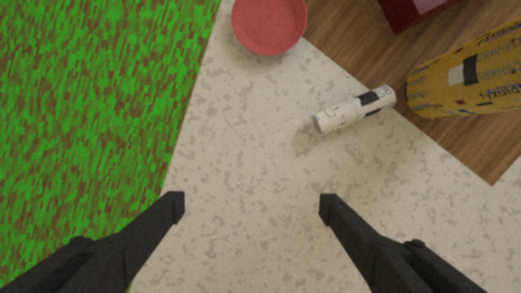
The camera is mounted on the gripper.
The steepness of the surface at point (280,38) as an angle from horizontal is 1 degree.
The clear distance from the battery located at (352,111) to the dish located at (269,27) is 0.06 m.
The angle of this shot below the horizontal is 86 degrees.
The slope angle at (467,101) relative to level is 90 degrees.
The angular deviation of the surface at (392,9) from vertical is 0 degrees.
